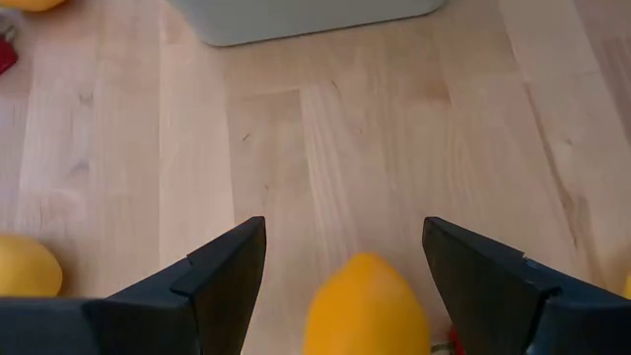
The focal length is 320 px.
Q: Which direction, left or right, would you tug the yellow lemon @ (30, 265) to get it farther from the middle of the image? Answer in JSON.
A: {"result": "left"}
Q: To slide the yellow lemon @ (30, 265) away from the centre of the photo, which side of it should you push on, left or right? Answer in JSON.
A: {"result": "right"}
